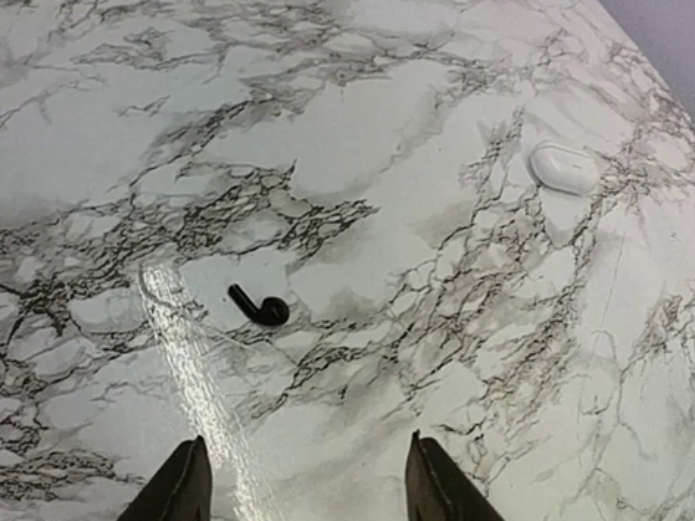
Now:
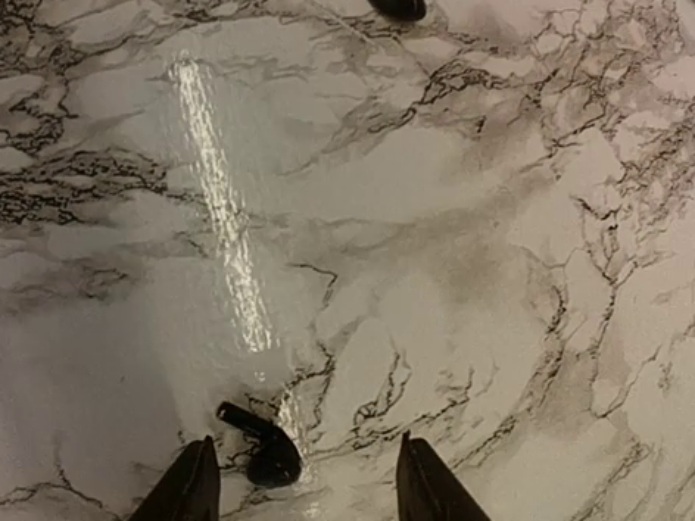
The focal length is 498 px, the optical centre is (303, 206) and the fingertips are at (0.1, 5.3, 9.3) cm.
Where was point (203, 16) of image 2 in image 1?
[124, 348]
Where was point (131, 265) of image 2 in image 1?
out of view
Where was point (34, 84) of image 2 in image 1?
[14, 405]
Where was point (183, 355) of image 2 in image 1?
out of view
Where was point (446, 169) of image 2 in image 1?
[317, 433]
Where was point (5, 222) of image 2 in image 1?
[9, 500]
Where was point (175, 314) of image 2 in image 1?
out of view
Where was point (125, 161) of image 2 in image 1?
[85, 458]
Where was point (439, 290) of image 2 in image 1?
[320, 520]
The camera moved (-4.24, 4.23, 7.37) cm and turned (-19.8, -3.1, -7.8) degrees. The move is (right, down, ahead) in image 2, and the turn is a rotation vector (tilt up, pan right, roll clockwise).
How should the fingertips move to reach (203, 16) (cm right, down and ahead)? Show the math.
Same point in image 1: (124, 348)
Lens distortion: too large to triangulate
Depth by eye: about 15.9 cm
Right of the camera: about -3.4 cm
Down from the camera: about -6.4 cm
From the fingertips = (right, down, depth) - fingertips = (-3.4, -6.4, 15.9) - (0.1, 5.3, 9.3) = (-3.5, -11.7, 6.6) cm
Between the fingers? no
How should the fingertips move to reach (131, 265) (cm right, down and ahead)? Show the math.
Same point in image 1: out of view, so can't triangulate
Depth by eye: about 14.3 cm
Right of the camera: about -5.2 cm
Down from the camera: about 1.8 cm
From the fingertips = (right, down, depth) - fingertips = (-5.2, 1.8, 14.3) - (0.1, 5.3, 9.3) = (-5.3, -3.5, 5.0) cm
Between the fingers? no
